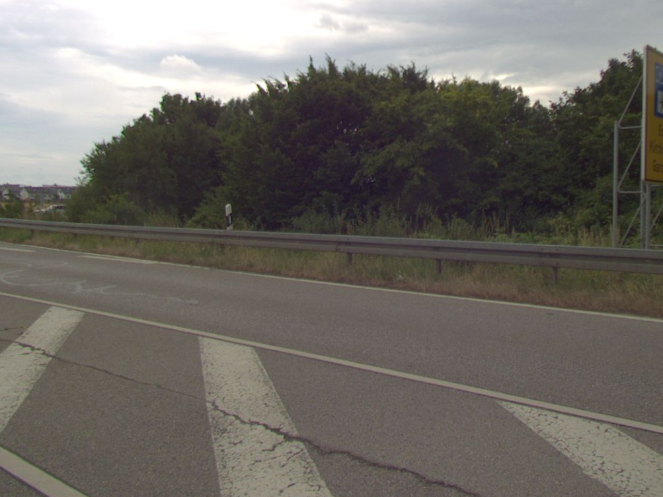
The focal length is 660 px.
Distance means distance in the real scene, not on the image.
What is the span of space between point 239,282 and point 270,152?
12009 millimetres

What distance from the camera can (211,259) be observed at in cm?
1465

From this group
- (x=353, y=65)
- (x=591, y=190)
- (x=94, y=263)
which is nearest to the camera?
(x=94, y=263)

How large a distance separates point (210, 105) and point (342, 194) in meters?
26.5

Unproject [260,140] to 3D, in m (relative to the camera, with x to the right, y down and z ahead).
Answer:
(-2.72, -4.01, 24.89)

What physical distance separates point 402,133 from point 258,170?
209 inches

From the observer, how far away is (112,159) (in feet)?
106

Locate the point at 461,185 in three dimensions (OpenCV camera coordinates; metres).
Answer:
(4.11, -1.94, 20.65)

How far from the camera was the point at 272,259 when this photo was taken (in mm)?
13647

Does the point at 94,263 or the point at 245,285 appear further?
the point at 94,263

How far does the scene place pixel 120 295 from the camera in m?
10.3

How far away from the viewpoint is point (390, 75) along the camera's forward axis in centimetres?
2781

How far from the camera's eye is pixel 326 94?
76.3ft

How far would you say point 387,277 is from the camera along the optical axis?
11200mm

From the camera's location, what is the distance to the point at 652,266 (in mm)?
8507

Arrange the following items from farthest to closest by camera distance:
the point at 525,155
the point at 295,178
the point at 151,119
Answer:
the point at 151,119, the point at 295,178, the point at 525,155

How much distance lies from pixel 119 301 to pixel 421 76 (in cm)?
2036

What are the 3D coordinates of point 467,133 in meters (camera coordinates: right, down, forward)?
(4.59, -3.77, 22.01)

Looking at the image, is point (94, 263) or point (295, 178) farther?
point (295, 178)

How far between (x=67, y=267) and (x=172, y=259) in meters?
2.27

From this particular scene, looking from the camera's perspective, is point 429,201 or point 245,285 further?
point 429,201

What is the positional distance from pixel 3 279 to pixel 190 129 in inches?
887

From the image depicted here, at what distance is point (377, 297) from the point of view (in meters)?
9.78
